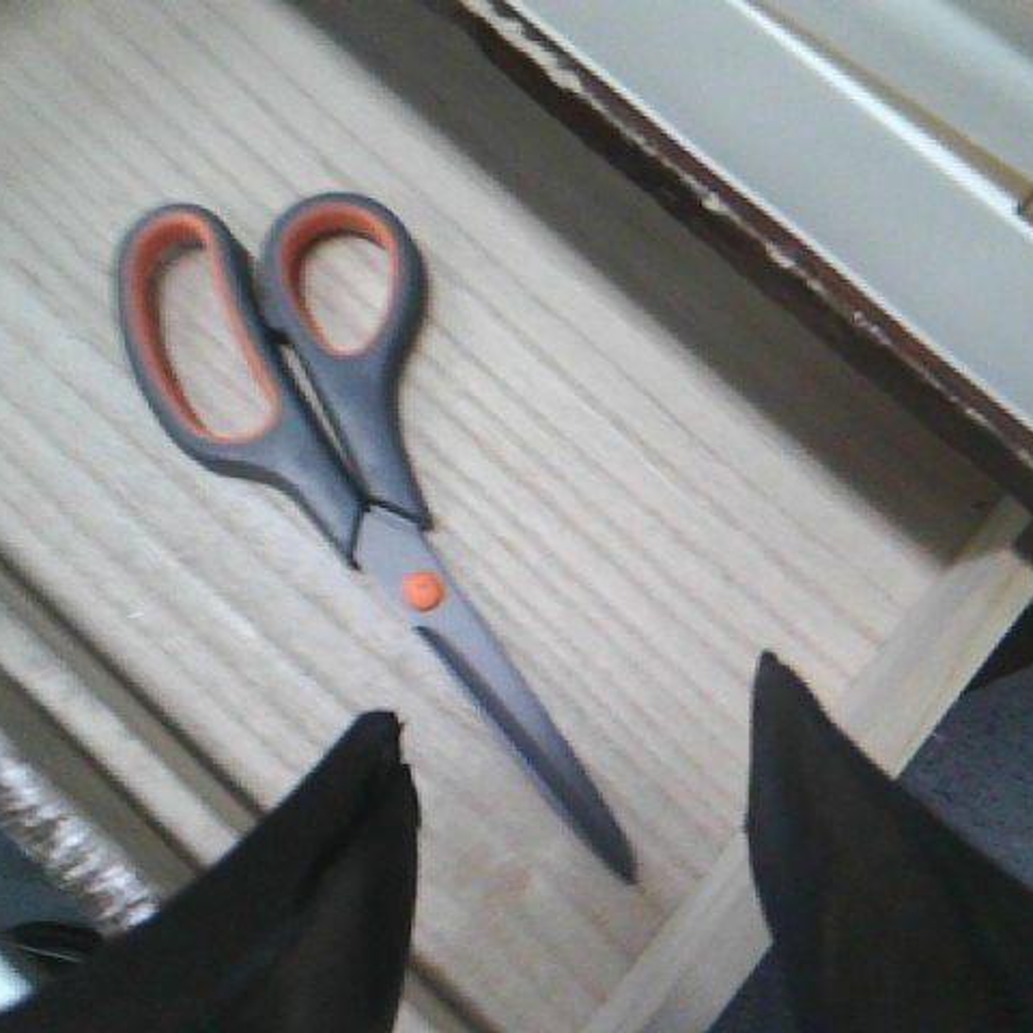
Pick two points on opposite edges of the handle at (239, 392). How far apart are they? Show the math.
True span ≈ 3.1 cm
Edge pixels: (166, 427), (287, 370)
Apparent span = sqrt((287 - 166)^2 + (427 - 370)^2) = 134 px
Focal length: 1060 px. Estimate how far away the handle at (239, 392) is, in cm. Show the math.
Depth = focal length * true span / apparent span = 1060 * 3.1 / 134 = 24.5 cm
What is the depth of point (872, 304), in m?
0.19
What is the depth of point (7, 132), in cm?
28.5
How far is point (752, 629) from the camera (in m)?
0.26
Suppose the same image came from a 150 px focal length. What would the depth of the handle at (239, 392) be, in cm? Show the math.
Depth = focal length * true span / apparent span = 150 * 3.1 / 134 = 3.5 cm
